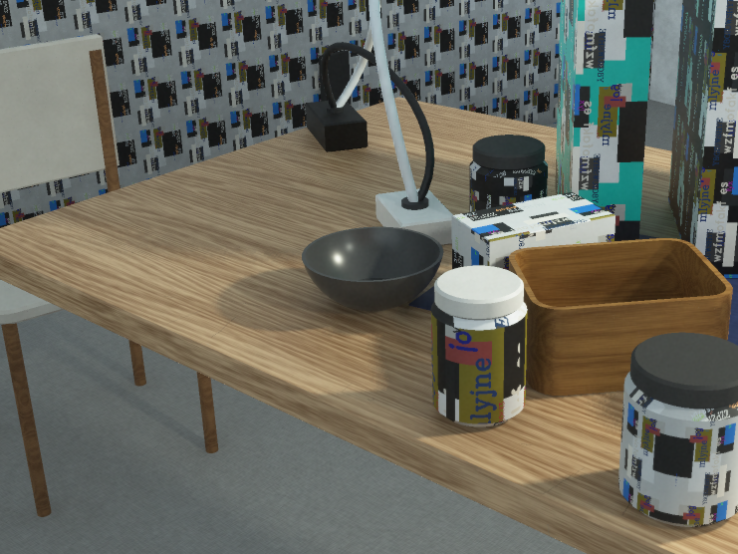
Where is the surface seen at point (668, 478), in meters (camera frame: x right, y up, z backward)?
(0.175, -0.118, -0.662)

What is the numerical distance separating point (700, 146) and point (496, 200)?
7.28 inches

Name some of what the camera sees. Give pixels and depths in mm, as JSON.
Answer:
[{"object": "jar", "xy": [687, 428], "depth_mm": 645}, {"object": "bin", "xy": [612, 330], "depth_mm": 804}, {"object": "bowl", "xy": [372, 263], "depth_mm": 1022}]

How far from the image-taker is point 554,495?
713 millimetres

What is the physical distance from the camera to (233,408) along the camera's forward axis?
2663mm

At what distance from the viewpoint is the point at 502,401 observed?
0.78 m

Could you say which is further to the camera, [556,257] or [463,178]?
[463,178]

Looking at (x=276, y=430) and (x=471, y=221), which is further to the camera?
(x=276, y=430)

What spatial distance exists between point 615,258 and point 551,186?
1.116 feet

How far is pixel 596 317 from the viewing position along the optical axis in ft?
2.62

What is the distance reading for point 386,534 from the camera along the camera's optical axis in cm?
219.8

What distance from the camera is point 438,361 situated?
78.2 centimetres

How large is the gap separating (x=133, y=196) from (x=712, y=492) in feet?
2.57

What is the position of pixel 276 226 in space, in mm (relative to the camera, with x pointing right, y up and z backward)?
(-94, 51, -1158)

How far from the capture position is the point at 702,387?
0.64m

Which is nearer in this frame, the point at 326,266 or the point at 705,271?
the point at 705,271

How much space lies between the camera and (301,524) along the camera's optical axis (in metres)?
2.24

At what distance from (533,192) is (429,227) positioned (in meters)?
0.11
